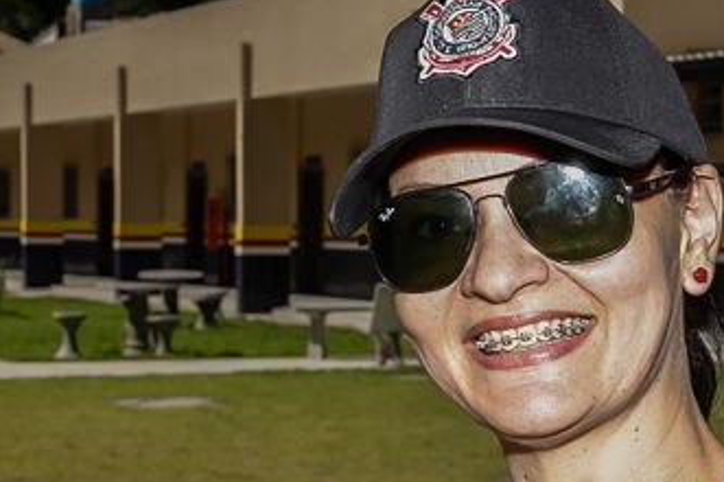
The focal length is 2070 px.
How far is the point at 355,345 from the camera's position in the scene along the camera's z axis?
23613 mm

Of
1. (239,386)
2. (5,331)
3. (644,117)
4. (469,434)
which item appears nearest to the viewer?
(644,117)

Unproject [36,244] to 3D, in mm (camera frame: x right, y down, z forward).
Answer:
(-6135, 75, 39544)

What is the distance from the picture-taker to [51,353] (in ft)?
73.4

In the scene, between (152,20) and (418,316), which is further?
(152,20)

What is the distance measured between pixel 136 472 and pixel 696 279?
10324 millimetres

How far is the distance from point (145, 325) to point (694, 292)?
2075cm

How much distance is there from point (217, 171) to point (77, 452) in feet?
79.7

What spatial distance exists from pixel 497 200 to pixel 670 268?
0.58 ft

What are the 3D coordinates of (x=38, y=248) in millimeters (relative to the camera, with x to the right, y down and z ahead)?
(-6108, 158, 39632)

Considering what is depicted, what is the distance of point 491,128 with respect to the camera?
1810 mm

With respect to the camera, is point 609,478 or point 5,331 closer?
point 609,478

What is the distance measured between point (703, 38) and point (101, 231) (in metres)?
21.9

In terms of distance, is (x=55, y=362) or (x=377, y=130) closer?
(x=377, y=130)

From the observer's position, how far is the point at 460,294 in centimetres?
194

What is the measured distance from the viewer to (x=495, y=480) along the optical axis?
11.6 metres

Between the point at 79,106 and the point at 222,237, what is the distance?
411 cm

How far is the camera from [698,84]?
73.4ft

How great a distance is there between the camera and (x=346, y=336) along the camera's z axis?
991 inches

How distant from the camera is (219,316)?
27.7 metres

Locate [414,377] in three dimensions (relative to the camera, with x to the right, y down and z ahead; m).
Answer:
(0.47, 1.24, 18.70)

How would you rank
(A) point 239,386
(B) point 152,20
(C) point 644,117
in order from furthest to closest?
(B) point 152,20 → (A) point 239,386 → (C) point 644,117

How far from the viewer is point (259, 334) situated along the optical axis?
2577 centimetres
